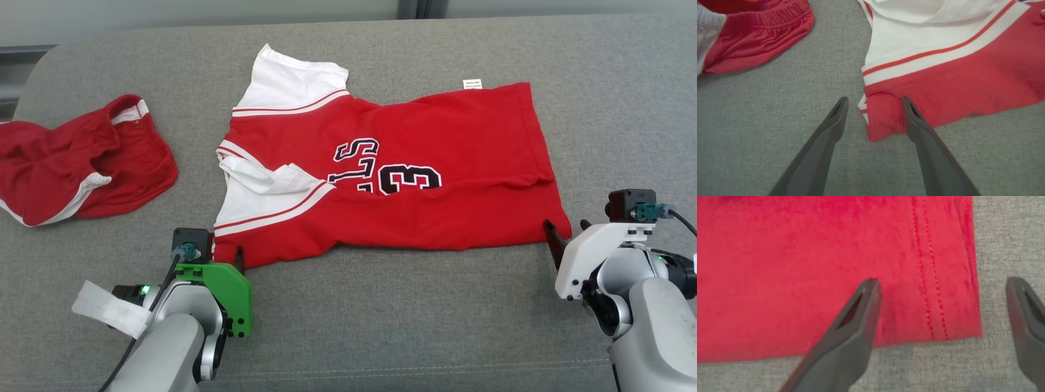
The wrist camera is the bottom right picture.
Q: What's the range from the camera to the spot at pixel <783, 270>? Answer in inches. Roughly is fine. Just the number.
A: 6
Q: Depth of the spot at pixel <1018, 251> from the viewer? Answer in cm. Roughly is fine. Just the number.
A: 12
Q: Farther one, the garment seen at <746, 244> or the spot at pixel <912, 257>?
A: garment seen at <746, 244>
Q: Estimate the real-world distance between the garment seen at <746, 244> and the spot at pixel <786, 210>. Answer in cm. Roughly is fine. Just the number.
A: 2
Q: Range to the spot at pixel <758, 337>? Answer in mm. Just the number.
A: 142
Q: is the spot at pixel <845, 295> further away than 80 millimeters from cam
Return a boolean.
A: true
